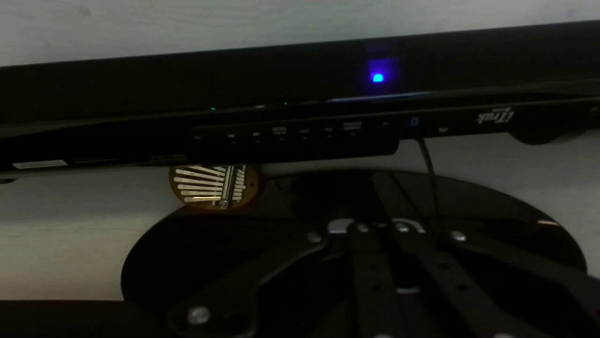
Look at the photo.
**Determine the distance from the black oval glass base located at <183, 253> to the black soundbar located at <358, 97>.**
It's about 8.3 inches.

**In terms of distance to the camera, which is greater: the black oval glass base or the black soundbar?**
That would be the black oval glass base.

